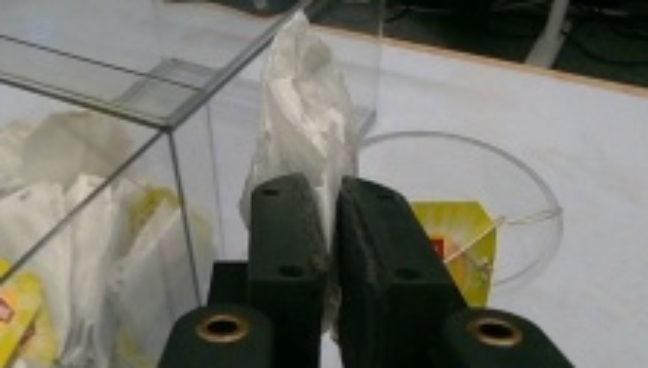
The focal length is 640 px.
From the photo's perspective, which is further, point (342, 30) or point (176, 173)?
point (342, 30)

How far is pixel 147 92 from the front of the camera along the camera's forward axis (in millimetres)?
202

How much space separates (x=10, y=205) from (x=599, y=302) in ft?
0.79

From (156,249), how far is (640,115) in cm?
30.6

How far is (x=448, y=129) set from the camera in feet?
1.23

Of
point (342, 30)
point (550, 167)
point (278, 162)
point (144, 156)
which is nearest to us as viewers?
point (278, 162)

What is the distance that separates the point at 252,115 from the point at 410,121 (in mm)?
167

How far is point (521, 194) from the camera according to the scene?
1.092 feet

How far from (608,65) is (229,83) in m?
1.72

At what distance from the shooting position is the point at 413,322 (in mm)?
76

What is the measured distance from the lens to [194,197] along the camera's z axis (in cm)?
20.8

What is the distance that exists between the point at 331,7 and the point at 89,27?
0.16m

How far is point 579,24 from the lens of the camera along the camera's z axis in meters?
1.90

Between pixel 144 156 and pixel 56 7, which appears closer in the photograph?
pixel 144 156

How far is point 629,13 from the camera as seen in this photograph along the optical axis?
77.18 inches

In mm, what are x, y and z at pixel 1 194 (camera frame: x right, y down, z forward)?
(-122, 4, 229)

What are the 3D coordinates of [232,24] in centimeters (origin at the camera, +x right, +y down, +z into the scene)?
(-5.7, -9.7, 38.8)

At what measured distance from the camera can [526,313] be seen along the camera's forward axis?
0.893 feet

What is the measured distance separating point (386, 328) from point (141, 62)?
0.37m

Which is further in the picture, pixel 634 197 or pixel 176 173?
pixel 634 197

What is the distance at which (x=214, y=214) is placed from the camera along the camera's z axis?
8.91 inches

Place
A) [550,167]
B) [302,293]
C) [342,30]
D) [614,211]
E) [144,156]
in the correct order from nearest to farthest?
[302,293], [144,156], [342,30], [614,211], [550,167]

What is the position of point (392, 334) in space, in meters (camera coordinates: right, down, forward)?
(0.008, 0.018, 0.076)
